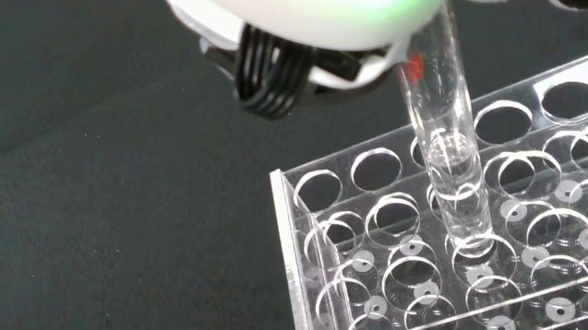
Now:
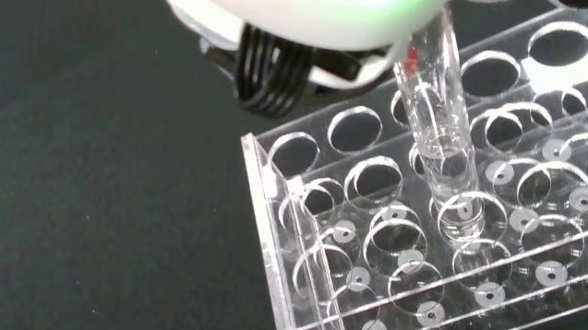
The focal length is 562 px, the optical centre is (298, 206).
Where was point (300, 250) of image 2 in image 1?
[322, 281]
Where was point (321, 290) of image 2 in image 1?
[341, 319]
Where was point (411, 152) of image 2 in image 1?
[428, 190]
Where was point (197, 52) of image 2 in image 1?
[224, 84]
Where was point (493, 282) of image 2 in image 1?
[504, 316]
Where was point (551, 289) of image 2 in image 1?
[560, 326]
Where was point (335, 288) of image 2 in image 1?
[354, 317]
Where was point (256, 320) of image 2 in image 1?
out of view
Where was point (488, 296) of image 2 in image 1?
[500, 329]
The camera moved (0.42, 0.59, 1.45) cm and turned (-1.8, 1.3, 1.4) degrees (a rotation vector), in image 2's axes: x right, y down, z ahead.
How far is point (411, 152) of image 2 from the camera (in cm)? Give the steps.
In image 1: (428, 190)
Lens distortion: small
Without the rotation = (428, 190) rotated by (1.8, -1.3, -1.4) degrees = (414, 169)
Shift in y = 169 - 152 = 17 px
Pixels from centre = 169 - 206 = -37 px
Depth = (focal length * move down - pixels from centre * move ahead) / shift = (562 * 0.59 - (-37) * 1.45) / 17 = (331.58 - (-53.65)) / 17 = 385.23 / 17 = 22.7 cm
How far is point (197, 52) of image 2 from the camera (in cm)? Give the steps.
In image 1: (224, 84)
Lens distortion: small
Without the rotation = (224, 84) rotated by (1.8, -1.3, -1.4) degrees = (207, 67)
Shift in y = 67 - 52 = 15 px
Pixels from centre = 67 - 206 = -139 px
Depth = (focal length * move down - pixels from centre * move ahead) / shift = (562 * 0.59 - (-139) * 1.45) / 15 = (331.58 - (-201.55)) / 15 = 533.13 / 15 = 35.5 cm
